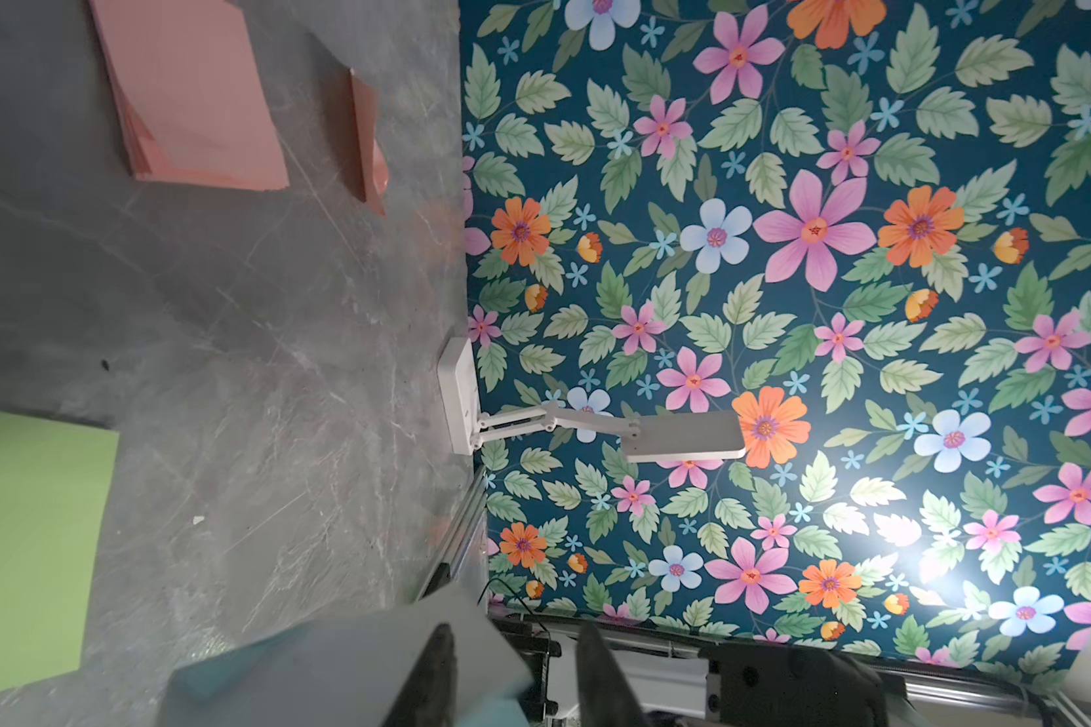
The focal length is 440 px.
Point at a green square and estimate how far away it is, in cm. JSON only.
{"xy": [14, 476], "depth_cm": 13.3}
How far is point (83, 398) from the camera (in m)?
0.16
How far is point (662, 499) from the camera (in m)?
0.74
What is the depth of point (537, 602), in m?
0.85
